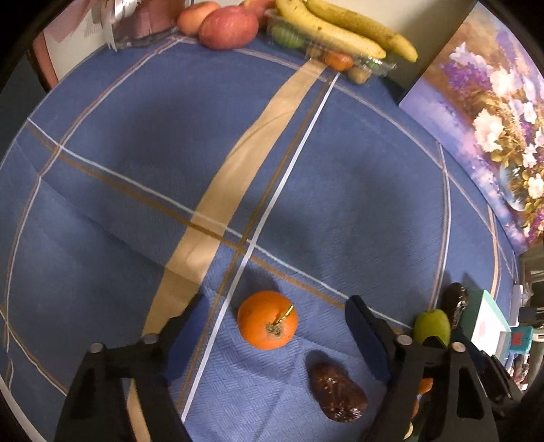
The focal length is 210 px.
(1) What's the camera depth reading for pixel x=413, y=170? Measure in mm. No need to be exact.
Solution: 190
(2) Looking at this photo, what's the depth of pixel x=305, y=402? Measure in mm. No need to be exact.
Solution: 120
(3) Which of pixel x=202, y=67 and pixel x=254, y=370 is at the front, depth-wise?
Solution: pixel x=254, y=370
(4) Report the depth value at pixel x=345, y=409. Measure in mm. No need to be exact.
Solution: 102
(5) What is the depth value of pixel x=381, y=100? Measure in mm. No need to be exact.
Solution: 213
